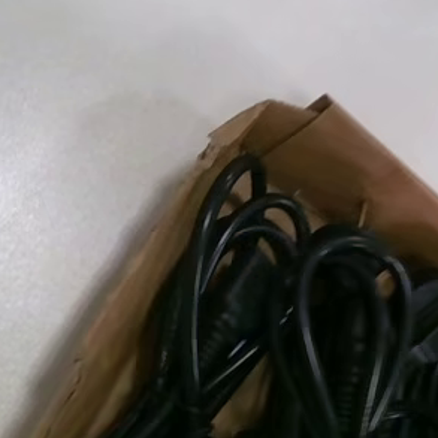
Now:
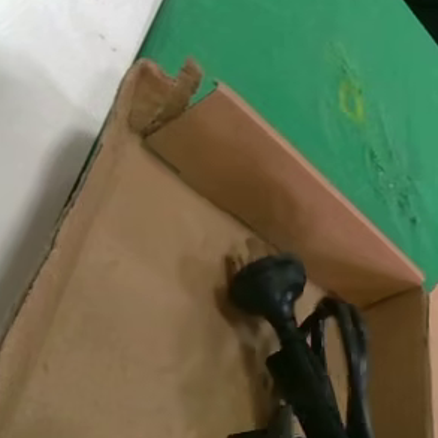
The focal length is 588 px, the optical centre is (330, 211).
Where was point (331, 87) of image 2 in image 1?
out of view
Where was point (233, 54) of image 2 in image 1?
out of view
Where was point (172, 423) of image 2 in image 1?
out of view
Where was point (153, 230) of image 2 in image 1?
out of view
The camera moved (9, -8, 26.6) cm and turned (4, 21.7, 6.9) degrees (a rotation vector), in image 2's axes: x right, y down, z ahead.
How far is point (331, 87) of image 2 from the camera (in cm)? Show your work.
Same point in image 1: out of view, so can't triangulate
Depth ≈ 47.9 cm
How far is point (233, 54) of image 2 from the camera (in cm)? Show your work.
Same point in image 1: out of view, so can't triangulate
Depth ≈ 38.0 cm
